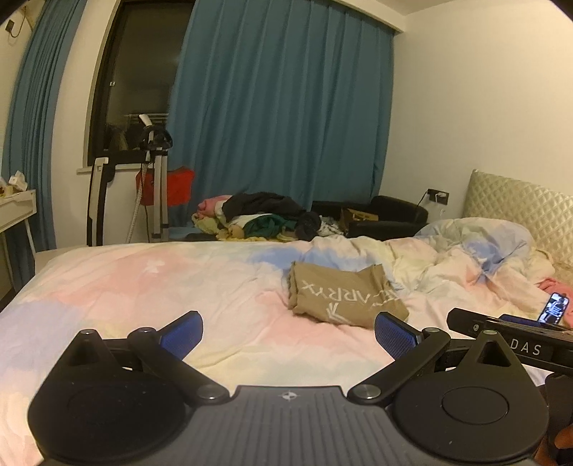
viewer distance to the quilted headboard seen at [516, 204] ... 118.2 cm
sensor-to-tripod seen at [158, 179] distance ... 123.0 cm
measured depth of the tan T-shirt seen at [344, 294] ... 63.4 cm
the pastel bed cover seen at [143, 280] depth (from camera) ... 64.0 cm
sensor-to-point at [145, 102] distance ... 157.9 cm
